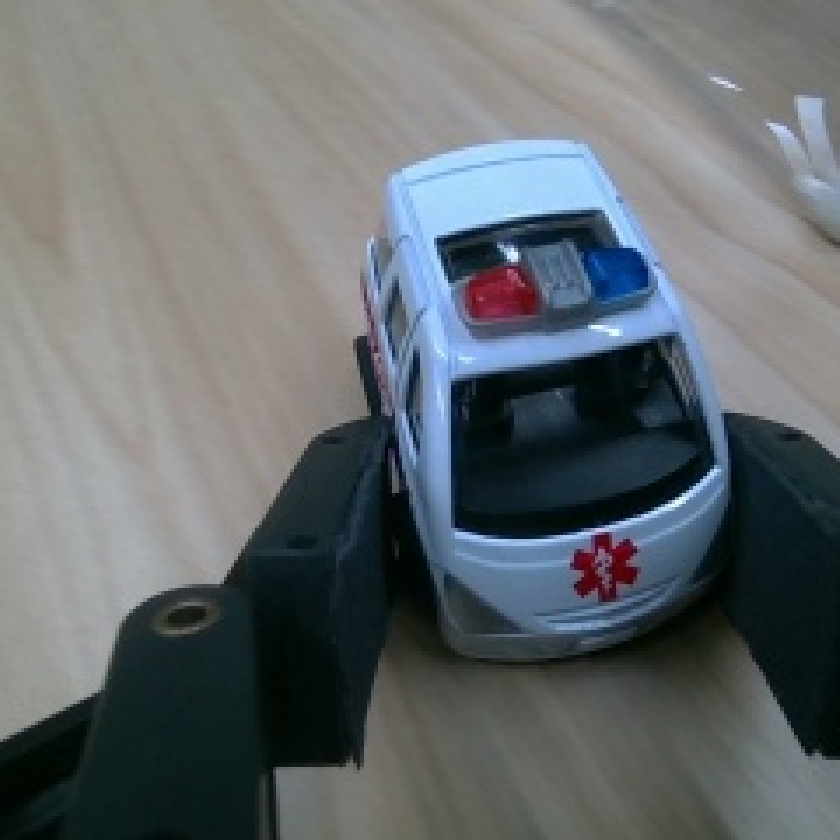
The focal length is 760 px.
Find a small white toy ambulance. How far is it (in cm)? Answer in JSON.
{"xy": [540, 376], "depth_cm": 8.3}
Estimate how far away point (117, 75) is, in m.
0.169
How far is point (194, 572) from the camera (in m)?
0.110
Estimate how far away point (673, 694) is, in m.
0.101
